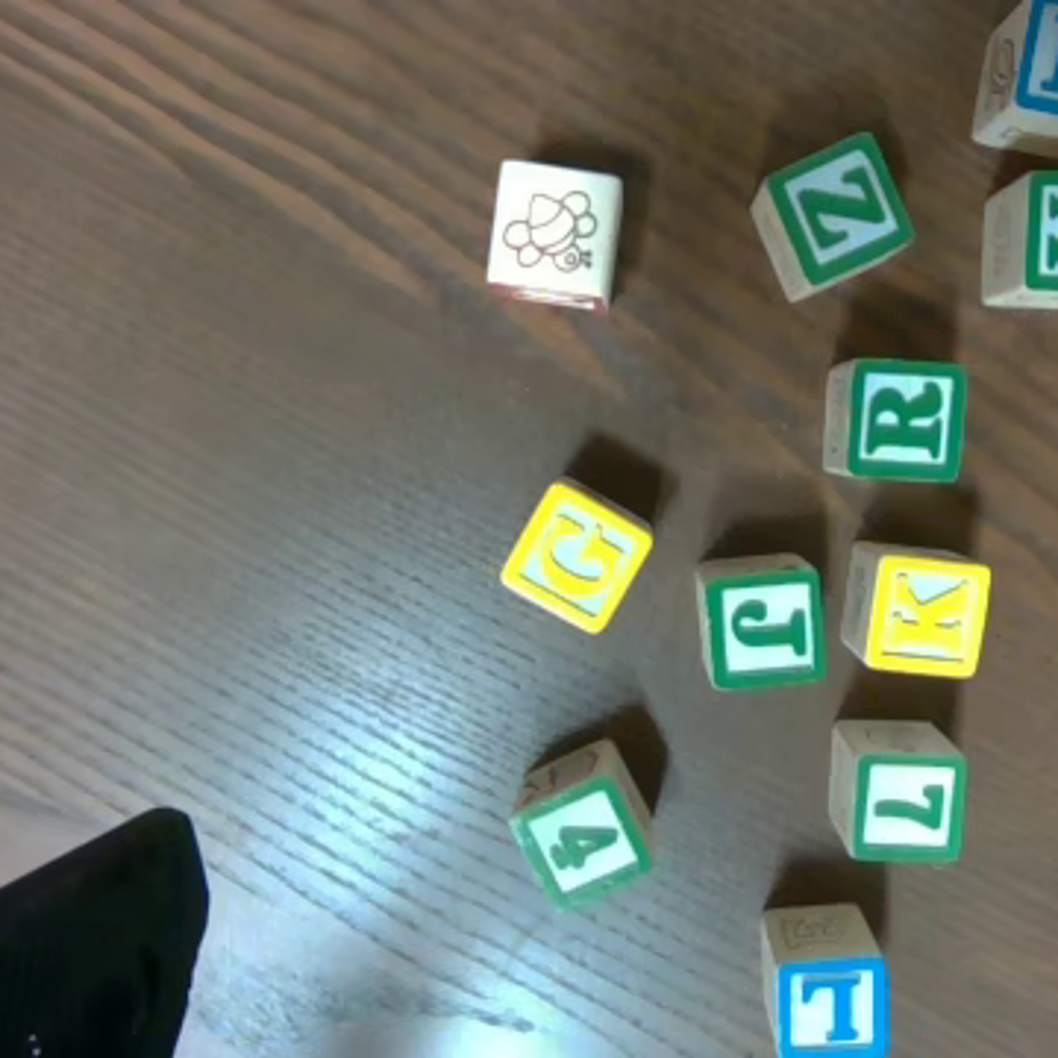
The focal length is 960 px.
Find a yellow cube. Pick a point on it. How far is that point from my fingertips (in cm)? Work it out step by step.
Where the fingertips would meet: pixel (646, 868), depth ≈ 9.5 cm
Yellow cube: pixel (580, 548), depth ≈ 24.5 cm
Ahead = object depth − fingertip depth = 24.5 − 9.5 = 15.0 cm
Right of the fingertips ≈ -1.8 cm
Down from the fingertips ≈ -2.9 cm
Total distance = √(ahead² + right² + down²) = √(15.0² + (-1.8)² + (-2.9)²) = 15.4 cm
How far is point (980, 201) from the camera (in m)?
0.269
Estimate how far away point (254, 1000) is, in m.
0.285
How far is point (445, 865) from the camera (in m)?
0.283
